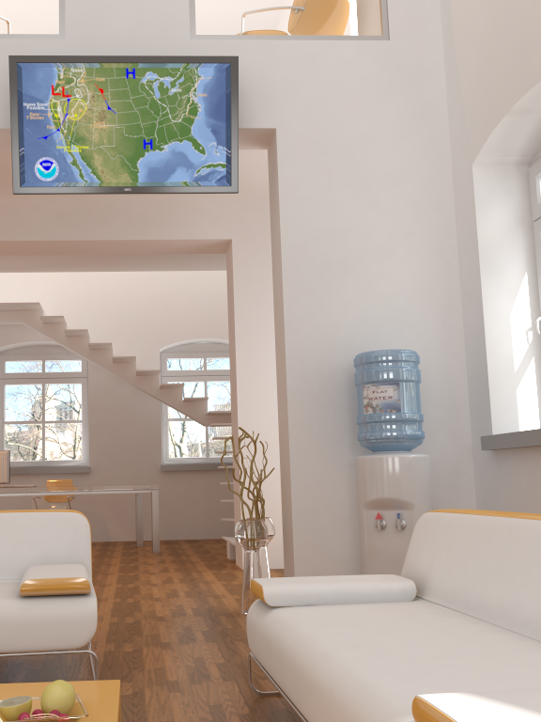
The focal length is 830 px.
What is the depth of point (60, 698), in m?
2.212
